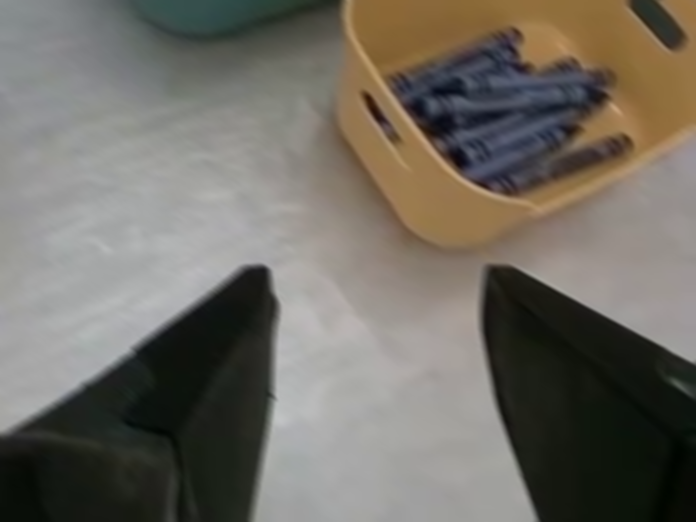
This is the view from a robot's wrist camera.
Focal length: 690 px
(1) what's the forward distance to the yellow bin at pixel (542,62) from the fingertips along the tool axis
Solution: 9.2 in ahead.
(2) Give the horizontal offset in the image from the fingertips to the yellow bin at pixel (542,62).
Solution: It's 3.9 in to the right.
